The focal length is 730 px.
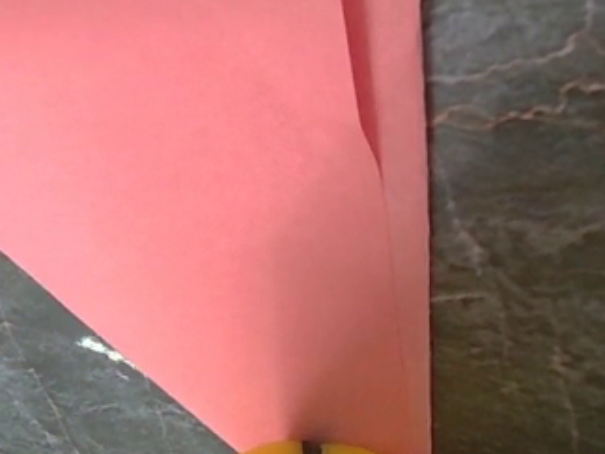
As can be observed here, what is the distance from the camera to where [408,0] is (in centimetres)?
6.4

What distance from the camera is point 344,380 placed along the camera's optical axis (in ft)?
0.274

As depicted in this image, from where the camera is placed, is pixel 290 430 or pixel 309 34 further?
pixel 290 430

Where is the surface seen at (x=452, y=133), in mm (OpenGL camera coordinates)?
(14, 9, -68)

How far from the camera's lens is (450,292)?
0.075m

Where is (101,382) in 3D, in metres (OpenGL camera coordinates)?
(-0.030, -0.023, -0.109)

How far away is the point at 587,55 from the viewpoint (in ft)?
0.194

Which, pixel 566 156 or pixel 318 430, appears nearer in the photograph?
pixel 566 156

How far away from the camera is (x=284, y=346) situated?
0.085m

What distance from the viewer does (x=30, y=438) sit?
12.5 cm

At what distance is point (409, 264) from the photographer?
0.074m

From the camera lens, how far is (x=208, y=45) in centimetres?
7.3

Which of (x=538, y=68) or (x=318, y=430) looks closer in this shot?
(x=538, y=68)

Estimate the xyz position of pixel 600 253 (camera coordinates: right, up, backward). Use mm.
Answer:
(27, -2, -65)

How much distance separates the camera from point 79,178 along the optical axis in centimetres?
9.1

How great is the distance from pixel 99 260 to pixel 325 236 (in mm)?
35

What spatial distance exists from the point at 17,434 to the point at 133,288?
50mm

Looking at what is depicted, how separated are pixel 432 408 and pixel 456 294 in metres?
0.015
